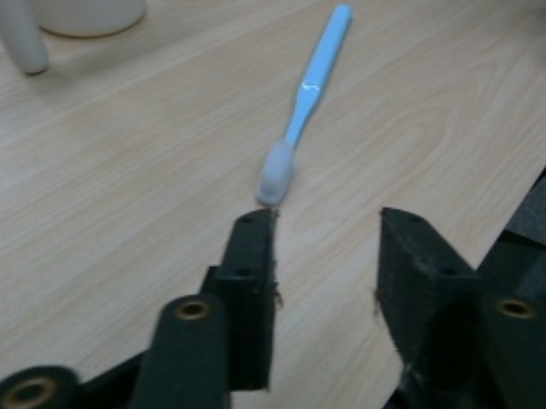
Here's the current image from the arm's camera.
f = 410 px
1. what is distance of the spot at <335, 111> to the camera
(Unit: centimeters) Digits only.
22.5
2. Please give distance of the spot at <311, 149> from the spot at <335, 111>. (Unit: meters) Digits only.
0.035
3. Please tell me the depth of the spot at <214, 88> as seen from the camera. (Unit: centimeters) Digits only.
22.8
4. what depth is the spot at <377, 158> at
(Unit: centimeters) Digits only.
20.4
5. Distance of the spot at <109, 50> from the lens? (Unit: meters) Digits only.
0.243
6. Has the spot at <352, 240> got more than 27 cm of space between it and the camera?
Nope
